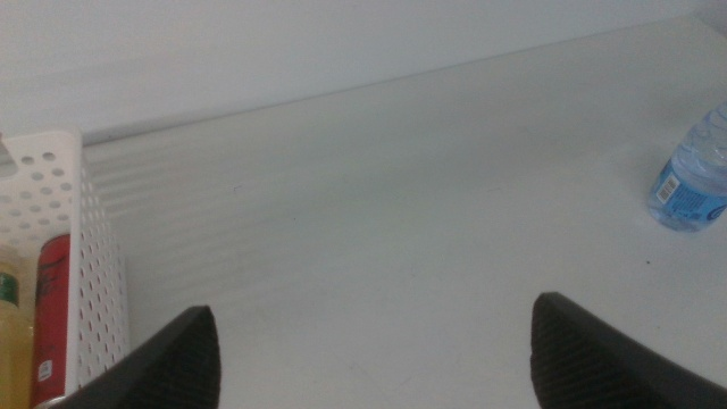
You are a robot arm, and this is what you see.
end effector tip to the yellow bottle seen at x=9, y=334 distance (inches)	13.9
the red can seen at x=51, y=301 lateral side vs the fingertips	left
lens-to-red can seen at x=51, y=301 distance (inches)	15.4
